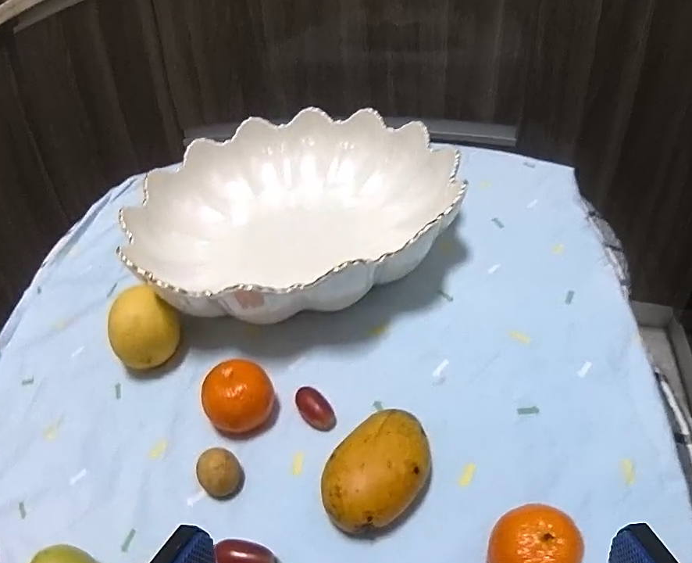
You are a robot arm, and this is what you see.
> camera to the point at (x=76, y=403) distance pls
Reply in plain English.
The estimated depth of the point at (x=76, y=403) from the camera is 12.3 inches.
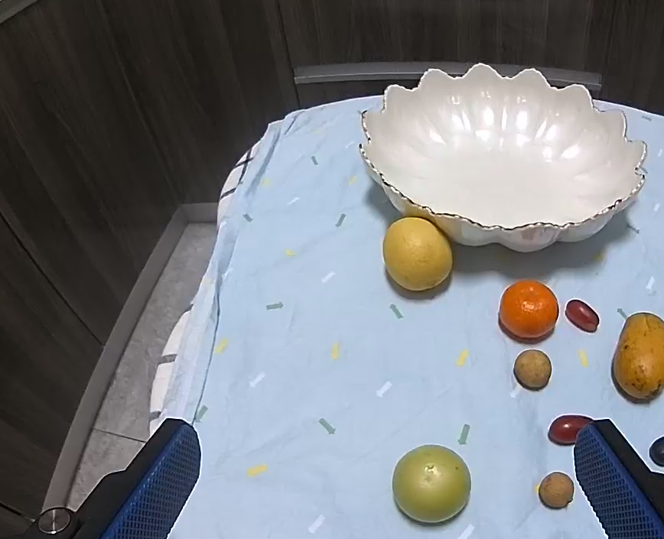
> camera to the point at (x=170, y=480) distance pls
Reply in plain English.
The estimated depth of the point at (x=170, y=480) from the camera is 3.6 inches.
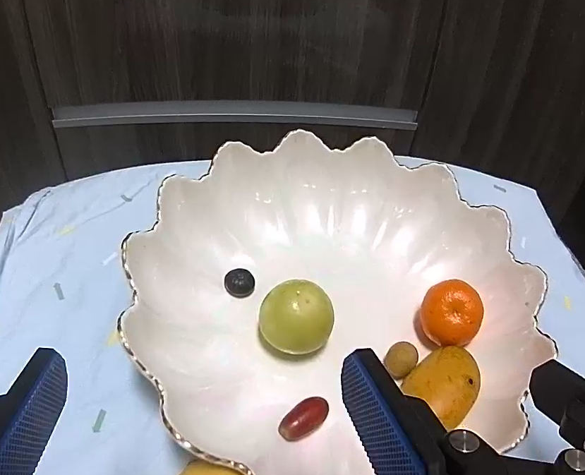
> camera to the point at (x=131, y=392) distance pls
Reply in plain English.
The estimated depth of the point at (x=131, y=392) from the camera is 9.8 inches.
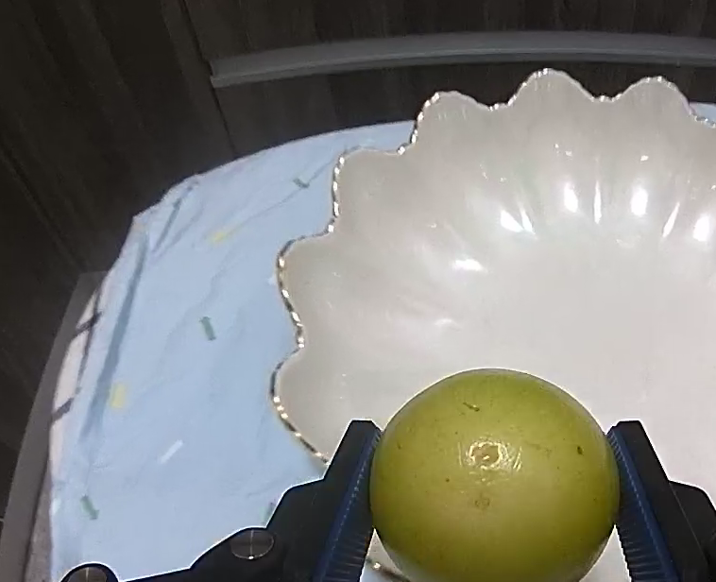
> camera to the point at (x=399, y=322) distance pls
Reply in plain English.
The estimated depth of the point at (x=399, y=322) from the camera is 10.8 inches.
